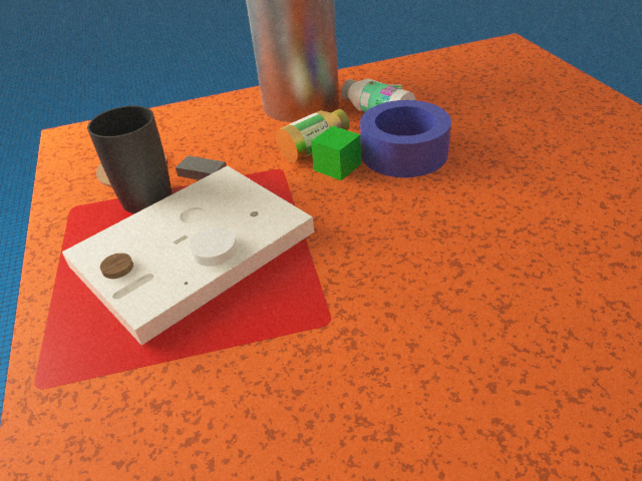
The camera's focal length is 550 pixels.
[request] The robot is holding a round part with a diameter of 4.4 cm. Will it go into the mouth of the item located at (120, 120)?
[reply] Yes.
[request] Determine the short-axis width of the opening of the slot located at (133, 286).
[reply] 1.1 cm.
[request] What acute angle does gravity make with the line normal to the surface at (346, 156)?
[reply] 90 deg.
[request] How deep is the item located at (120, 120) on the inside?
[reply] 10.4 cm.
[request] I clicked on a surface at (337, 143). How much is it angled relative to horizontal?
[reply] 1 deg.
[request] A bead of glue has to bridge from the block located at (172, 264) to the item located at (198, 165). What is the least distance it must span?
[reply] 0.6 cm.
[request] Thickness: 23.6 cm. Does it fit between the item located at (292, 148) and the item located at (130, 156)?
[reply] No.
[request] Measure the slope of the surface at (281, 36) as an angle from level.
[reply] 90 deg.
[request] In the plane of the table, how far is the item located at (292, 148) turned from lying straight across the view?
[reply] 39 deg.
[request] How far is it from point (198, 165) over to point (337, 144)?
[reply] 18.4 cm.
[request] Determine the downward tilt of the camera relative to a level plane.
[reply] 40 deg.
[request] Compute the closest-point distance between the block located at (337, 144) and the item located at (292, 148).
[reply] 0.8 cm.
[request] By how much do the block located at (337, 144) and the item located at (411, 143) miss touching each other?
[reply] 0.4 cm.
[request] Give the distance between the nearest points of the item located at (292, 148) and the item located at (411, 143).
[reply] 2.6 cm.
